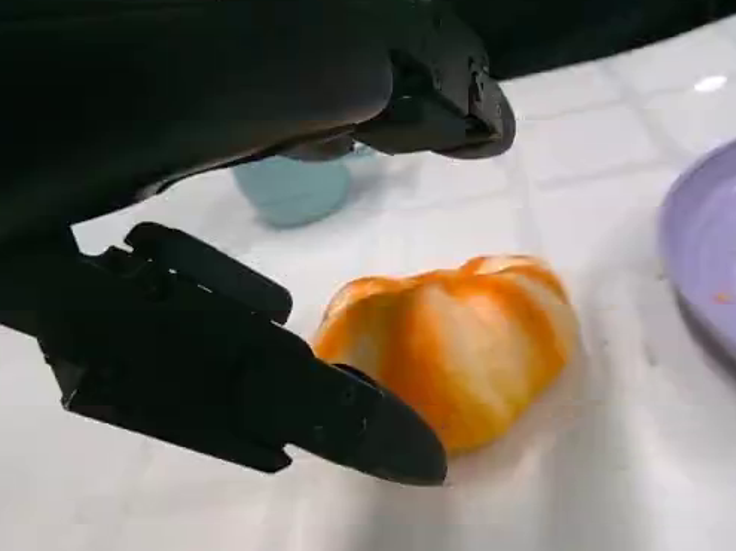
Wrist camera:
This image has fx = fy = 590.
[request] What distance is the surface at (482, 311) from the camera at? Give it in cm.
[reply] Around 20.3 cm
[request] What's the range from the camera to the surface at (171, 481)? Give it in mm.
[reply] Around 245 mm
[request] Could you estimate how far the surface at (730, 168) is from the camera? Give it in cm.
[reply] Around 26.2 cm
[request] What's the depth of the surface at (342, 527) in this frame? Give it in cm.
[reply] Around 20.5 cm
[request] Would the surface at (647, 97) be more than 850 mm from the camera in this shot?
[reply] Nope
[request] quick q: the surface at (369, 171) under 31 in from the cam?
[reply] Yep
